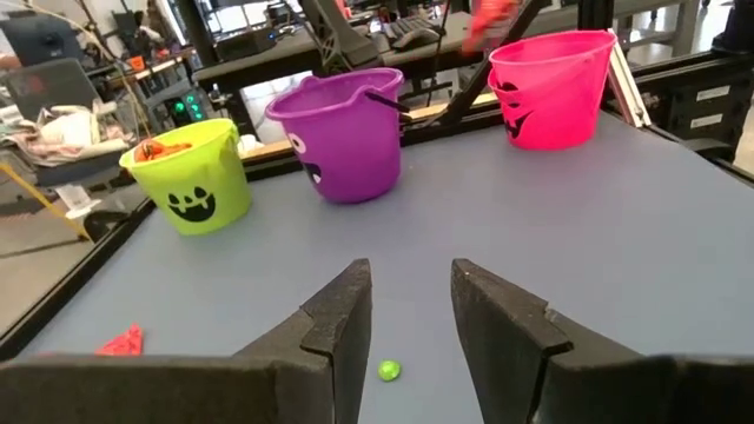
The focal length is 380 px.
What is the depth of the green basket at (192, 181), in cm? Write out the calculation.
Actual size ≈ 11.7 cm
Edge pixels: (149, 195), (240, 164)
Size in the image = √((240 − 149)² + (195 − 164)²) = 96 px
Depth = focal length × actual size / size in the image = 380 × 11.7 / 96 = 46.3 cm
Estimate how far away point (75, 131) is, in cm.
248.0
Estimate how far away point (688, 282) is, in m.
0.27
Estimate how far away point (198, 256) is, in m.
0.46
